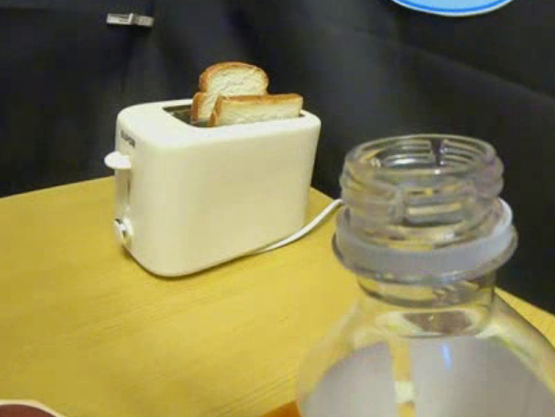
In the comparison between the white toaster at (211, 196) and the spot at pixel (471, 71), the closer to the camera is the white toaster at (211, 196).
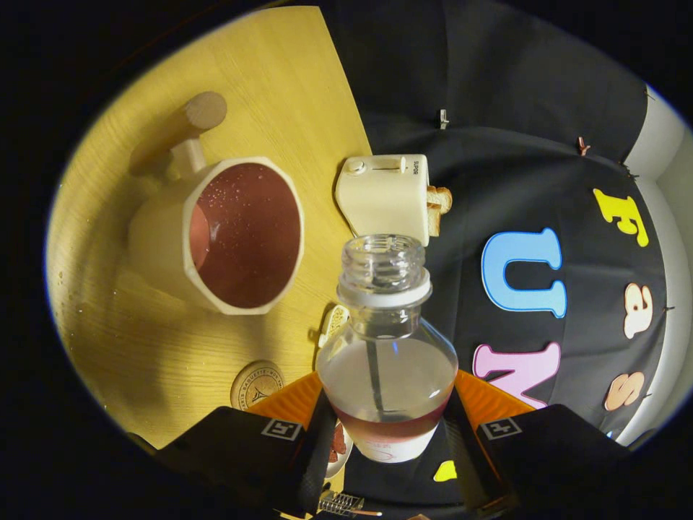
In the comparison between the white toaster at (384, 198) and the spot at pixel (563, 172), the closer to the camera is the white toaster at (384, 198).
